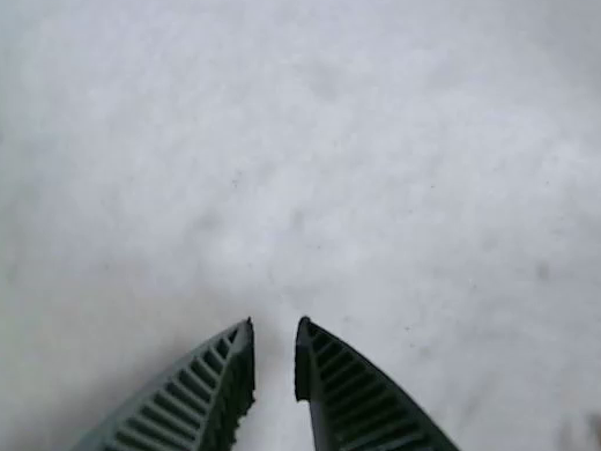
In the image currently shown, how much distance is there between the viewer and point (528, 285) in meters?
0.153

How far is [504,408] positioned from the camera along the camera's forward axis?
14.2 cm

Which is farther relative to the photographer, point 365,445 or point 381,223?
point 381,223

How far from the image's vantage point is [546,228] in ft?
0.524

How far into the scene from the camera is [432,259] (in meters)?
0.151

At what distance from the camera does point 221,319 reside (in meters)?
0.136

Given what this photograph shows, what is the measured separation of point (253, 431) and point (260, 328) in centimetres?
2.6

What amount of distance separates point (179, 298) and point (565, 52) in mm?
150

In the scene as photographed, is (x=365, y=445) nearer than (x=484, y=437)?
Yes

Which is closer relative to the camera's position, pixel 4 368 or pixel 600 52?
pixel 4 368

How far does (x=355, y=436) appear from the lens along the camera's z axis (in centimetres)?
8.8

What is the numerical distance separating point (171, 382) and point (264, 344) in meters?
0.039

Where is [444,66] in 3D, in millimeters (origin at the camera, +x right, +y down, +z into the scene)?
(46, -51, 171)

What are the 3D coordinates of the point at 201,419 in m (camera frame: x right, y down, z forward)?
(-0.018, 0.035, 0.093)

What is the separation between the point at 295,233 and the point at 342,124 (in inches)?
1.48

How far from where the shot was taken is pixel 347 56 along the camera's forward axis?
0.166 meters

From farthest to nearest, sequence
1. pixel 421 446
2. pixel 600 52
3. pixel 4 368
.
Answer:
pixel 600 52, pixel 4 368, pixel 421 446

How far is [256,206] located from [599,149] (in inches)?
4.40

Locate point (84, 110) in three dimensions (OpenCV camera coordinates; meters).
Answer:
(-0.061, -0.032, 0.147)

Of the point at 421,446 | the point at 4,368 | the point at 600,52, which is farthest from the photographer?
the point at 600,52

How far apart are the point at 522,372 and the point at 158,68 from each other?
0.443 ft

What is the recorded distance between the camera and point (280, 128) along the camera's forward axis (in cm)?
15.5

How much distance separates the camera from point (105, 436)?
3.35 inches
